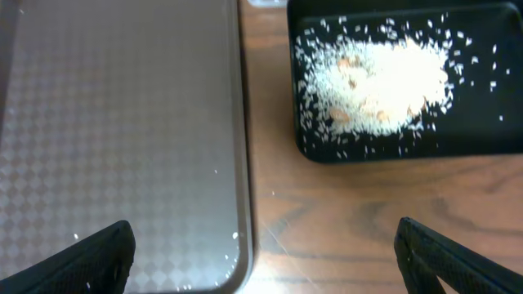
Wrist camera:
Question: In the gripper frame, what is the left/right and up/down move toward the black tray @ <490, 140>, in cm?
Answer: right 23.0 cm and down 3.2 cm

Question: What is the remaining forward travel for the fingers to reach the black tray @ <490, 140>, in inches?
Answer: roughly 6.7 in

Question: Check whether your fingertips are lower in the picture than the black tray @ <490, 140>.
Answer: yes

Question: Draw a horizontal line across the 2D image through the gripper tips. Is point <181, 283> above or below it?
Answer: below

